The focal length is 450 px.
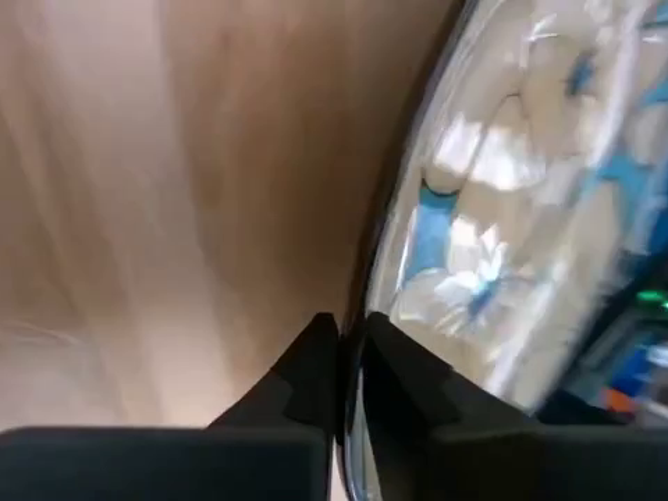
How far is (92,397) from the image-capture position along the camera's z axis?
3.51 inches

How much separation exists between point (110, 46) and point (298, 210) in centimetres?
5.5

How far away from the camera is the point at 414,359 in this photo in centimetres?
7.9

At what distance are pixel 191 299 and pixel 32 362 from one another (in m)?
0.03

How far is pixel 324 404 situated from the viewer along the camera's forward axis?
6.3 cm

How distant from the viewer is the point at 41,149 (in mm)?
68

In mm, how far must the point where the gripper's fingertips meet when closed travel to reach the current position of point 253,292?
25

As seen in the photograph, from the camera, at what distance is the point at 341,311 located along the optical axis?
0.457 ft

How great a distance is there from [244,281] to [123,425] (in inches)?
1.65

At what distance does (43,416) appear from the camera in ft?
0.27

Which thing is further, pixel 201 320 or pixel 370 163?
pixel 370 163

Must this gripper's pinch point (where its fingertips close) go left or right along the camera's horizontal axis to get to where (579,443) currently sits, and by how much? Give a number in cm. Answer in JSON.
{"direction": "right", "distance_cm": 1.6}

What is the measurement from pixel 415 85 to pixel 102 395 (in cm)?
10.9

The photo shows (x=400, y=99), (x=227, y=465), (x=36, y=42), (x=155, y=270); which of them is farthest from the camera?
(x=400, y=99)

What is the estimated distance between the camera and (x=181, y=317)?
0.10 m

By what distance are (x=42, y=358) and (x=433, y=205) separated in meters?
0.11

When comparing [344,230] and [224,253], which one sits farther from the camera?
[344,230]

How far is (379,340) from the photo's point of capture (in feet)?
0.28

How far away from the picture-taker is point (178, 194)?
0.09 metres

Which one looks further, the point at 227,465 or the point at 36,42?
the point at 36,42

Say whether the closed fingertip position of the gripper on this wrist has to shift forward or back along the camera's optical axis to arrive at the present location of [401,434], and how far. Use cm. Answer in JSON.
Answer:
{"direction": "back", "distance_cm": 4.4}

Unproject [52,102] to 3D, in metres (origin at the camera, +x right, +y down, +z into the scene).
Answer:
(-0.043, -0.023, 0.066)

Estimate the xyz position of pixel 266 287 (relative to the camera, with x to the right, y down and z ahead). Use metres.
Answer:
(-0.017, 0.009, 0.113)

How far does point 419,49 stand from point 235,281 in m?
0.08

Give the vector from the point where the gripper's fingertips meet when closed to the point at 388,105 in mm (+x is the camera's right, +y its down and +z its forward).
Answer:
(12, -58, 11)

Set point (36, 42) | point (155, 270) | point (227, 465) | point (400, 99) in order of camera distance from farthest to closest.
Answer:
point (400, 99)
point (155, 270)
point (36, 42)
point (227, 465)

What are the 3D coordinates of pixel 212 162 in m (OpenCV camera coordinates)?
(-0.025, -0.018, 0.090)
